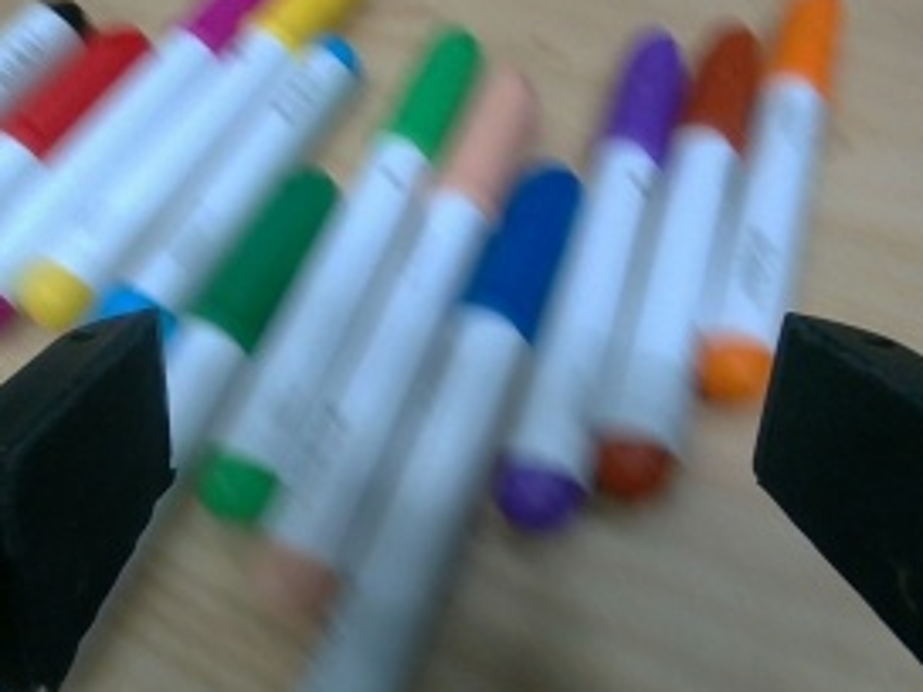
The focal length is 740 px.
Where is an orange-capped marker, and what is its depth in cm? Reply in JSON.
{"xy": [748, 306], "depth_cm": 14.7}
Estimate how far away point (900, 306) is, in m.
0.165
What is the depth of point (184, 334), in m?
0.141
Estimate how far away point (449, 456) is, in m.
0.130
